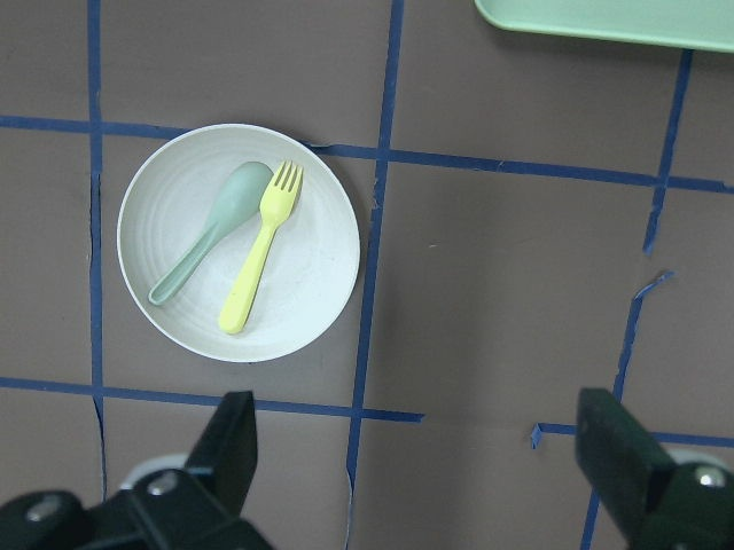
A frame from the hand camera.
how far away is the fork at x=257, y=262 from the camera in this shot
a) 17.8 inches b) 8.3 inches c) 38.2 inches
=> a) 17.8 inches
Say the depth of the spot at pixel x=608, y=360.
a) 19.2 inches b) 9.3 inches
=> a) 19.2 inches
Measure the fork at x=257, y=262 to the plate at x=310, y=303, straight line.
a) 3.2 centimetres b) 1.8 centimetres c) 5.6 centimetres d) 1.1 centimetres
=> c) 5.6 centimetres
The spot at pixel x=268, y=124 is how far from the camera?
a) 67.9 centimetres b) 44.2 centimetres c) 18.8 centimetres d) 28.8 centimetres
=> b) 44.2 centimetres
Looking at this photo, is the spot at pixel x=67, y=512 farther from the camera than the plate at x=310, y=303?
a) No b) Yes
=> a) No
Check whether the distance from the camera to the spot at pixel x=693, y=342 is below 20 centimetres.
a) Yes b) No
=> b) No
